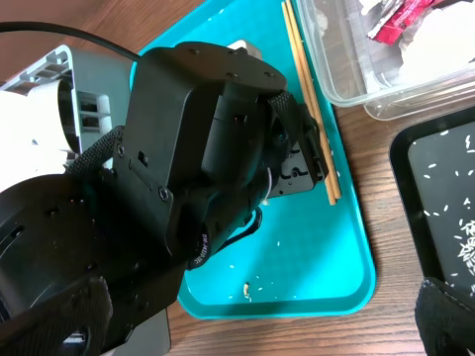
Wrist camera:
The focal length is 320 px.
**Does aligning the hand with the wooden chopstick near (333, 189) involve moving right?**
Yes.

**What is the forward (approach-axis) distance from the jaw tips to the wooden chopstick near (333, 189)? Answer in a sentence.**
The axial distance from the jaws to the wooden chopstick near (333, 189) is 9.4 in.

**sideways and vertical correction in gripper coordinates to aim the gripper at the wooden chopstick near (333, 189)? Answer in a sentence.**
It's 3.0 in right and 3.3 in down in the gripper's frame.

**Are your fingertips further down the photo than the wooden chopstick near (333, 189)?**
Yes.

